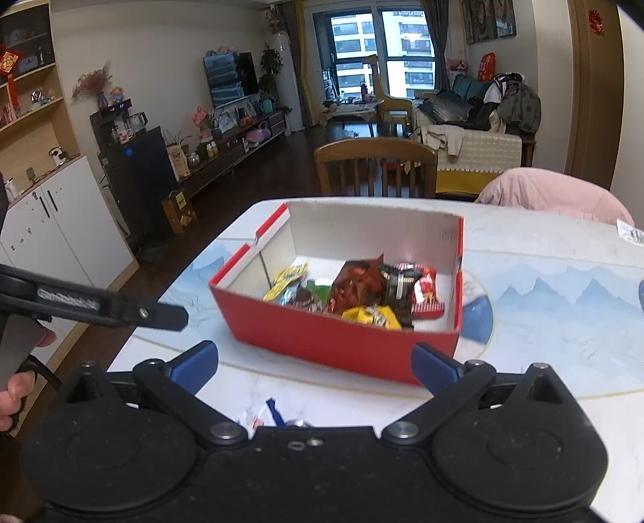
Q1. Point x=140, y=230 and point x=177, y=112: how much farther off is the second one (metres)?
A1. 0.38 meters.

Q2. Point x=499, y=55 and point x=280, y=96: how much farther off is the second one (metres)?
A2. 2.36 meters.

Q3. depth check: point x=361, y=48 beyond point x=133, y=96? True or false?
A3. true

Q4. What's the depth of point x=133, y=93 in this frame (metres)?
A4. Maybe 1.97 meters.

Q5. What's the spatial distance between point x=499, y=55 and point x=361, y=48 (metres)?
A5. They're about 2.83 meters apart.

Q6. Distance, point x=133, y=96 to point x=133, y=93 (metres)?
A6. About 0.03 meters.

